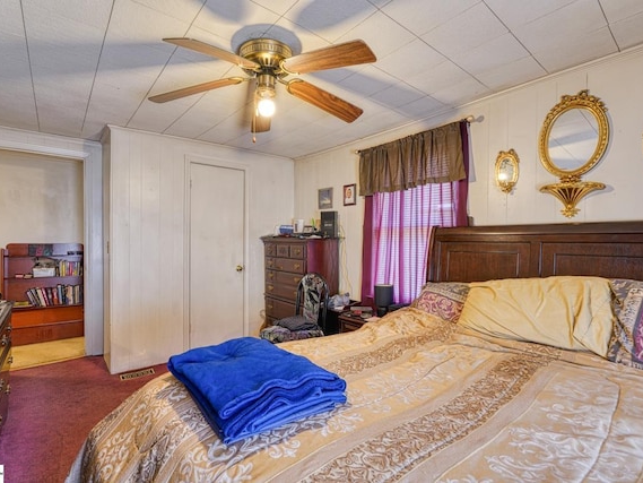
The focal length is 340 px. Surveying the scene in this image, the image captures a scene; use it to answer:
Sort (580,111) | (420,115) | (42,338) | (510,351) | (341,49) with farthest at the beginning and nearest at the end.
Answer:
(42,338) > (420,115) > (580,111) > (510,351) > (341,49)

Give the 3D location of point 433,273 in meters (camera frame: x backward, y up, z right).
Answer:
(-2.72, -0.25, 0.88)

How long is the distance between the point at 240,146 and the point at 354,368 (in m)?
3.09

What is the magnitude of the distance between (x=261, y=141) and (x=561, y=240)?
2.79 meters

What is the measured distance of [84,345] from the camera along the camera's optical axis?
3.99 meters

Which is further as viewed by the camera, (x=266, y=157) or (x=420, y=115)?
(x=266, y=157)

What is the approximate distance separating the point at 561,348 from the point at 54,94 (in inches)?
139

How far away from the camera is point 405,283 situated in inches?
121

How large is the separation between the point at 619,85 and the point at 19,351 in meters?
5.93

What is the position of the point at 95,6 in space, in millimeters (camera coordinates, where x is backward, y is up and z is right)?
(-1482, 1056, -1017)

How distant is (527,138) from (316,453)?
238 cm

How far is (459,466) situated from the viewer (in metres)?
0.83

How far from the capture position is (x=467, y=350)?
1.73 meters

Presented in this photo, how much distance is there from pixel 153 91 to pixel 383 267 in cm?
240

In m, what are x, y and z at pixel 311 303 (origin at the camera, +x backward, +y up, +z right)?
(-3.43, -0.63, -0.11)

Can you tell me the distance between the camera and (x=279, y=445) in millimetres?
882

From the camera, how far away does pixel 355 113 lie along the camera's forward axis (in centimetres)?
214

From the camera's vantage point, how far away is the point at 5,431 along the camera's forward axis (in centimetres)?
221

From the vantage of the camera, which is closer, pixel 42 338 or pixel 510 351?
pixel 510 351

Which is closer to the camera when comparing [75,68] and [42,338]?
[75,68]

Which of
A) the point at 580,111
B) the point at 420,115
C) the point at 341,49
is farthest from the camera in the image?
the point at 420,115

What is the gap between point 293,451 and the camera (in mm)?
857

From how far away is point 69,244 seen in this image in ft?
14.3
